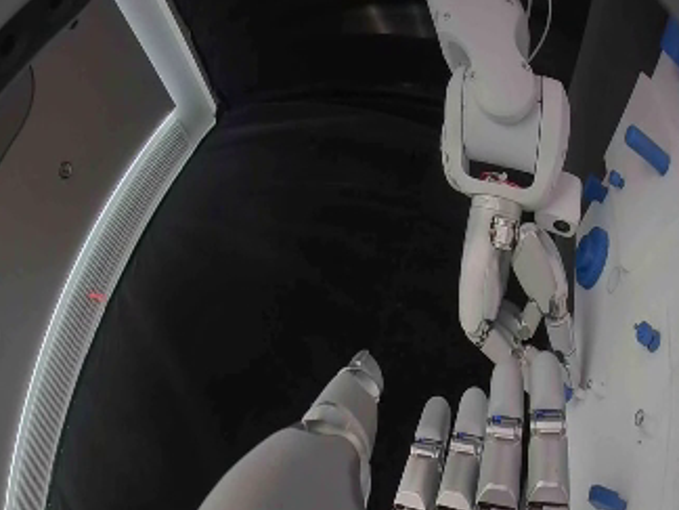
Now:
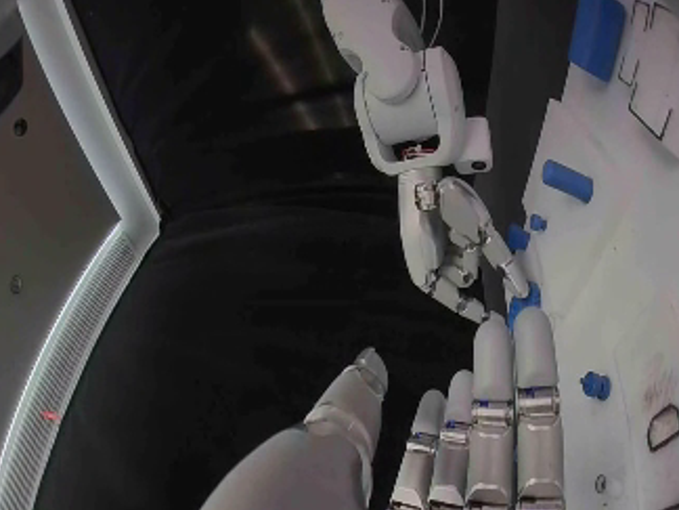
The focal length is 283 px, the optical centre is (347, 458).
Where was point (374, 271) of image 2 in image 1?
[440, 187]
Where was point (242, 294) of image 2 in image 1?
[301, 189]
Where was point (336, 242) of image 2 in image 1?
[403, 151]
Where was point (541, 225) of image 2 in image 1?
[619, 183]
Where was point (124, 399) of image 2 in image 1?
[174, 282]
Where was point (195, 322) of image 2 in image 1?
[251, 211]
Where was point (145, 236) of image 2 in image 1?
[200, 124]
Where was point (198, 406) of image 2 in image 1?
[250, 292]
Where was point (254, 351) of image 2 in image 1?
[312, 245]
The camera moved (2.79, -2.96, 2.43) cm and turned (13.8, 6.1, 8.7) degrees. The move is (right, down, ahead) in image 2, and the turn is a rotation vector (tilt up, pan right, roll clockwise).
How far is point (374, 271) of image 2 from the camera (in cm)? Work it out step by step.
Same point in image 1: (440, 187)
Lens distortion: too large to triangulate
Depth ≈ 81.6 cm
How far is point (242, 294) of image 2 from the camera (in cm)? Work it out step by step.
Same point in image 1: (301, 189)
Lens distortion: too large to triangulate
Depth ≈ 87.1 cm
